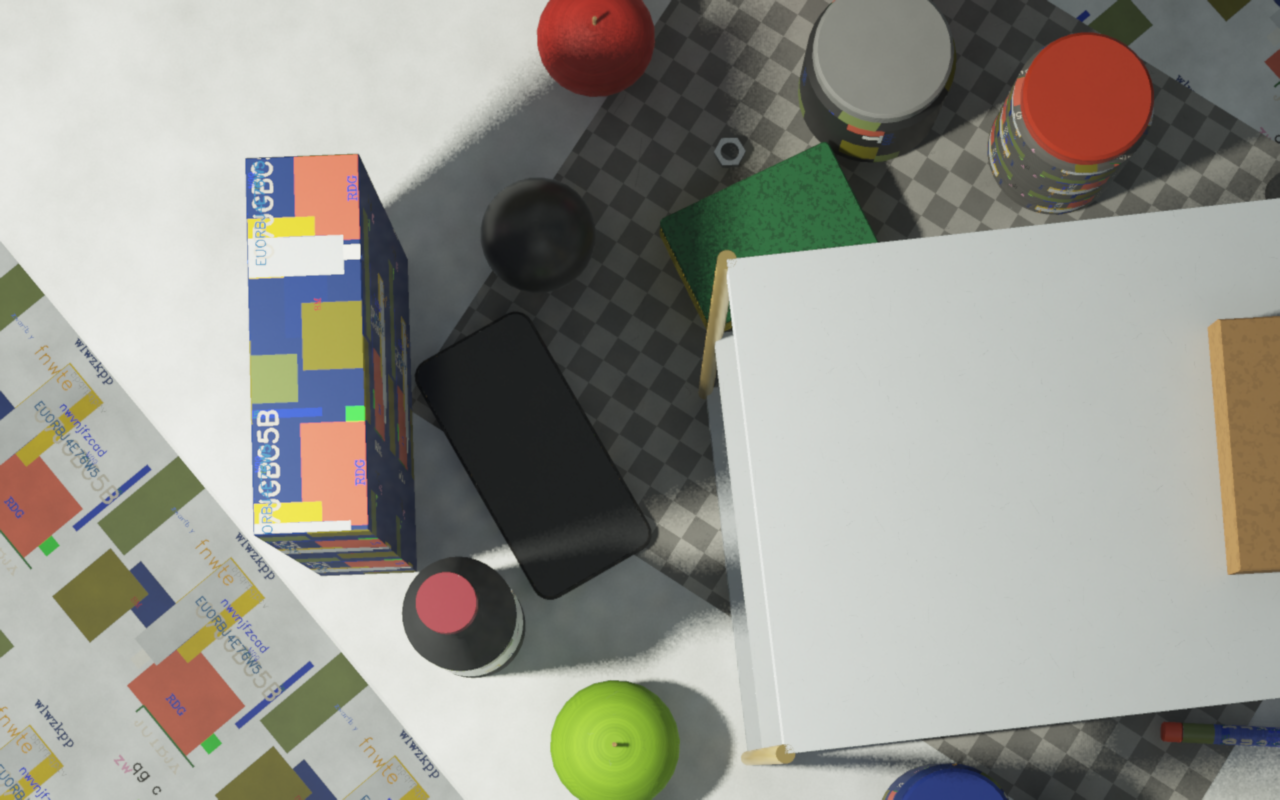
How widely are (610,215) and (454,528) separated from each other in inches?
8.10

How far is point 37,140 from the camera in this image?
166.0 centimetres

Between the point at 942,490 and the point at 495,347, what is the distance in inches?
19.27

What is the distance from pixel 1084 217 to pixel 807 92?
18.7 cm

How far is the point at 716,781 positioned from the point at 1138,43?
98.3 centimetres

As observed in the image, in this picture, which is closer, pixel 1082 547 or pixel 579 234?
pixel 1082 547

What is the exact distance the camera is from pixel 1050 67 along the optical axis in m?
1.52

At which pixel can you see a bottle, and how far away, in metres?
(463, 617), 1.392 metres

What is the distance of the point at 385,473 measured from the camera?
144.3cm

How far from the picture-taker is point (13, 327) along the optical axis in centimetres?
232.6

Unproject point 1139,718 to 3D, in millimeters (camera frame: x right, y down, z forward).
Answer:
(287, 183, 1615)

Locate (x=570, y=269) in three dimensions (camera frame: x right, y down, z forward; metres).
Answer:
(-0.040, -0.074, 1.601)

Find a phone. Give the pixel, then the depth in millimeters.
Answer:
[533, 455], 1627 millimeters

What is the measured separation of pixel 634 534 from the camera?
1.62 meters

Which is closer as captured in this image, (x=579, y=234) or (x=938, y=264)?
(x=938, y=264)

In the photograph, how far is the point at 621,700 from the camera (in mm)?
1557

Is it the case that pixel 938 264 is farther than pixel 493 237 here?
No

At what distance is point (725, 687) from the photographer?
5.307 ft

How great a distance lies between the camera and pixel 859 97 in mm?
1554
